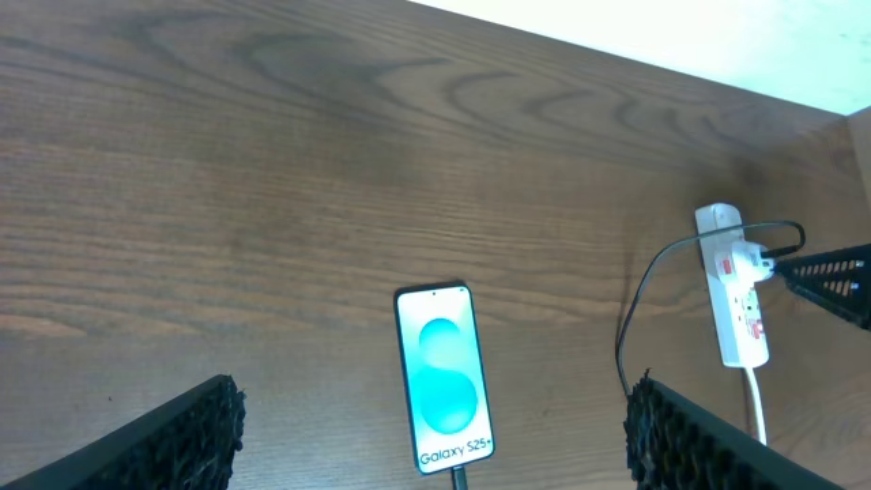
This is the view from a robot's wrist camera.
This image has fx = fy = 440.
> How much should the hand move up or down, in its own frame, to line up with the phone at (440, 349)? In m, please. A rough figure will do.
Down by 0.19 m.
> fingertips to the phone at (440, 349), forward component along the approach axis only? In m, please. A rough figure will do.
0.25 m.
